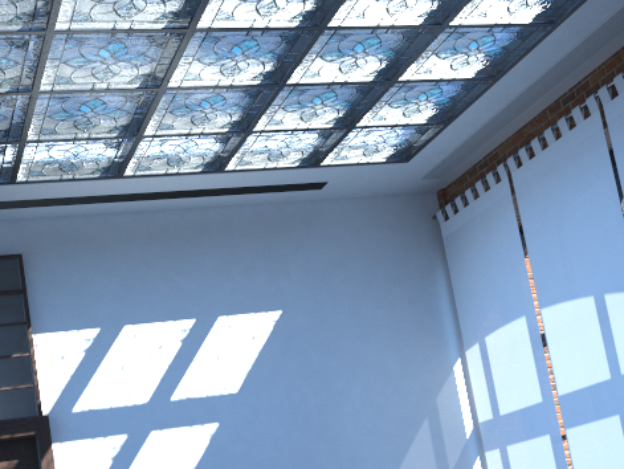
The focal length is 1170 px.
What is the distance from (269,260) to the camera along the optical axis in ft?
31.9

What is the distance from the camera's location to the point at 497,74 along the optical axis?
315 inches

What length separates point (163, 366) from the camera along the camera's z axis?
9.14 metres

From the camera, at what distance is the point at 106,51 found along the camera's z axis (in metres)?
6.61

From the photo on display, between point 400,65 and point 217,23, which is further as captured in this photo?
point 400,65

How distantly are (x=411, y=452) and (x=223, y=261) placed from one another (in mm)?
2205

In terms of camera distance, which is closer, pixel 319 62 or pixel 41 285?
pixel 319 62

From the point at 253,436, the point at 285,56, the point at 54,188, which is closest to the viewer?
the point at 285,56

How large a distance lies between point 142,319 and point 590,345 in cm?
342

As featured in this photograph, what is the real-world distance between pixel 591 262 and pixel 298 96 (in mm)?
2319

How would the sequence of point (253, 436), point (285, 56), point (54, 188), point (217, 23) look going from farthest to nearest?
point (253, 436) → point (54, 188) → point (285, 56) → point (217, 23)

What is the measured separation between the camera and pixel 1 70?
6619 millimetres

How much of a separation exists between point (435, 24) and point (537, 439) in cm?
349

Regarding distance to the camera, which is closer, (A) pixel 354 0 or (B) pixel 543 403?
(A) pixel 354 0

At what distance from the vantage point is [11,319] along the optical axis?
28.9ft

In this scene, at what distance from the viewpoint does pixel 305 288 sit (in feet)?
32.0

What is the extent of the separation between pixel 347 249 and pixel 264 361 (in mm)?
1247

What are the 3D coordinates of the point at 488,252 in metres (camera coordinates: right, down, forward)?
(1.41, 0.15, 9.46)

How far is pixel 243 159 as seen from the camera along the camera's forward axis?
8.75m

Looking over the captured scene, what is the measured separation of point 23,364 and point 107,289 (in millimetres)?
910

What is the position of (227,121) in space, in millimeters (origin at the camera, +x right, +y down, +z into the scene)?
(-570, -753, 7952)

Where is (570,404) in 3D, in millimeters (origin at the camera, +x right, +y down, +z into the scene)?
(1866, 1231, 8468)

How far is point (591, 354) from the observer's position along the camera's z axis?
8.19 m
